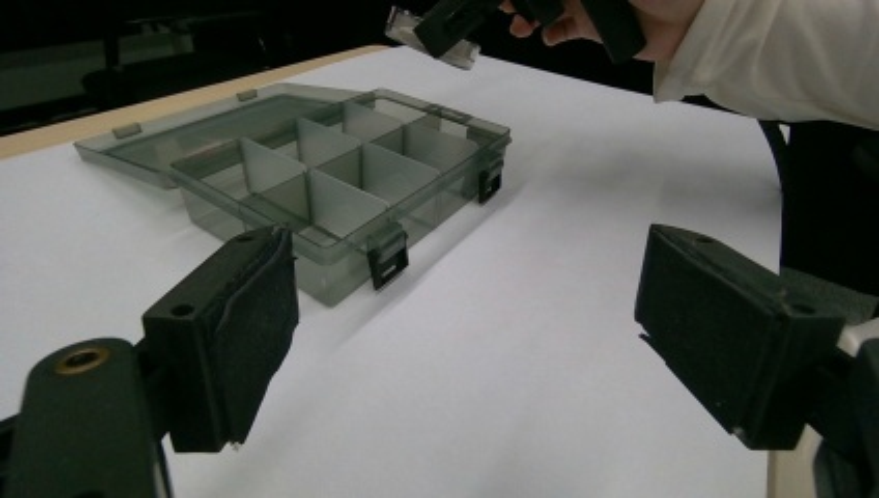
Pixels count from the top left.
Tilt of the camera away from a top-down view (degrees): 53 degrees
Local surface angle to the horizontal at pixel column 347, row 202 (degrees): 89 degrees
